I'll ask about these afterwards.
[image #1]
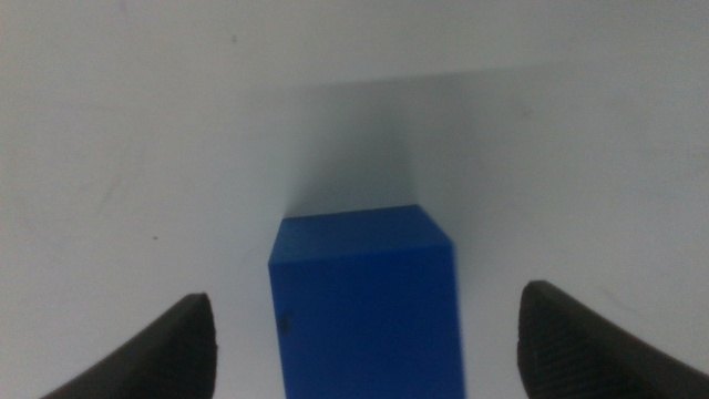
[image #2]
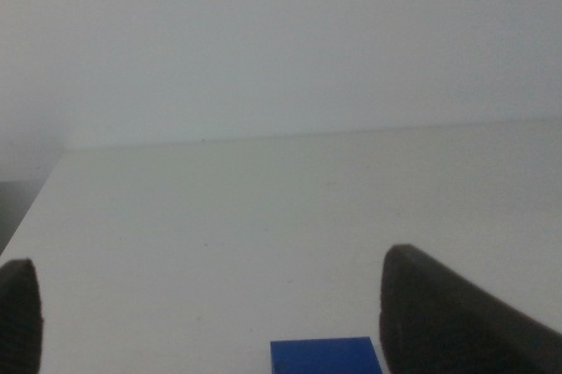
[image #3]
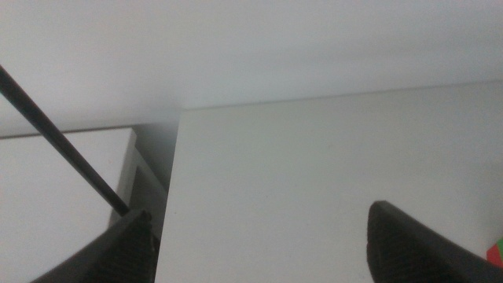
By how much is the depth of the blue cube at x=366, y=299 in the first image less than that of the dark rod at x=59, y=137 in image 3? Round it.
11 inches
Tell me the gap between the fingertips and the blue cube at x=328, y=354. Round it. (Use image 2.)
7 inches
